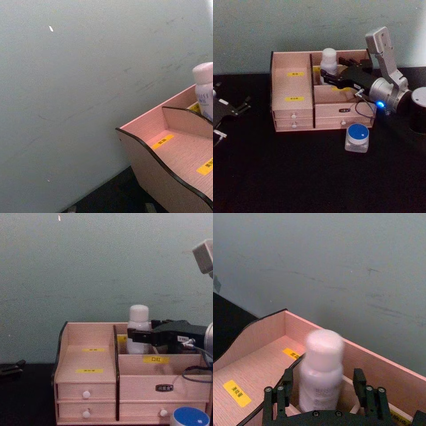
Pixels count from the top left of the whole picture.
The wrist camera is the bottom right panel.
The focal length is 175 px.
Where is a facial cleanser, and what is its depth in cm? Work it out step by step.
Pixel: (321, 377)
Opposite edges: (299, 370), (343, 371)
Size in pixels = √((343 − 299)² + (371 − 370)²) = 44 px
Real size ≈ 4.4 cm
Depth = focal length × real size ÷ size in pixels = 175 × 4.4 ÷ 44 = 17.5 cm
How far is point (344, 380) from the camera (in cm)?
20.5
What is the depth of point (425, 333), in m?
0.271
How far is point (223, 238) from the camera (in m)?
0.541
